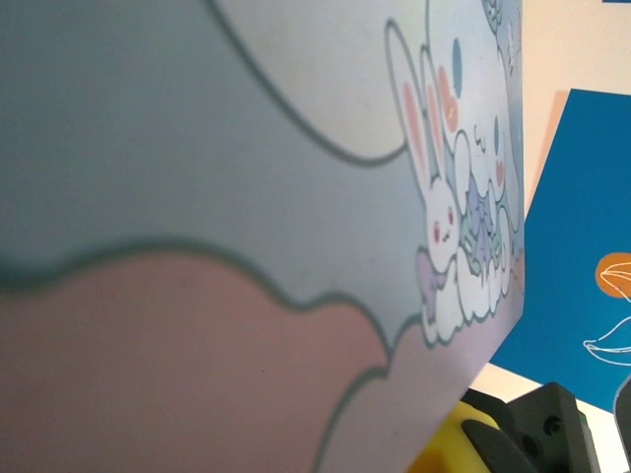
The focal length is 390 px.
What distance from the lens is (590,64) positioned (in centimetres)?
52.0

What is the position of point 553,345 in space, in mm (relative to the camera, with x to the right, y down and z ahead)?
(349, 163, 564)

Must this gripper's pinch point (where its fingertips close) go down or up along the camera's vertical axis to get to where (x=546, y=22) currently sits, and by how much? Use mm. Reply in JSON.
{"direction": "up", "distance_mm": 333}

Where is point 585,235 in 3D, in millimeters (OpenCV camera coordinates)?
(376, 1, 537)

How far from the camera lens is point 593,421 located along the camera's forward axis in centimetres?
54.9

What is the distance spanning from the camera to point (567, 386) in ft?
1.835

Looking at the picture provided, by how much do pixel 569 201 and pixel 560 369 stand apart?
0.245 meters

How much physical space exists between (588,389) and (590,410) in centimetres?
3.1

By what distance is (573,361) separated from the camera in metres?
0.554

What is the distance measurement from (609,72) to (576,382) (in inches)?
17.03

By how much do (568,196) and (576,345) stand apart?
0.701ft

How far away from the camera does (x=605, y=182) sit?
52.2 centimetres

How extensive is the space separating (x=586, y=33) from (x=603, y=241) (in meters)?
0.284

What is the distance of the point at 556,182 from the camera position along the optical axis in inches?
21.58

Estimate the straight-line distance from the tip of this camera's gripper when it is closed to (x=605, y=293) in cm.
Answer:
59.3

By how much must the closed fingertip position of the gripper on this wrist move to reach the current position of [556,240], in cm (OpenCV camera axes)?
(34.4, -2.5, 46.0)

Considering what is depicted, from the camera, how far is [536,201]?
561 mm

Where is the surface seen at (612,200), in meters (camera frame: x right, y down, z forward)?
(0.401, -0.046, 0.520)

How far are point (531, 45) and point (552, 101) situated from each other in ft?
0.285

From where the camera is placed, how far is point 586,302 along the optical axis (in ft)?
1.779

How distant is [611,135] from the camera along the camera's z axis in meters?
0.515
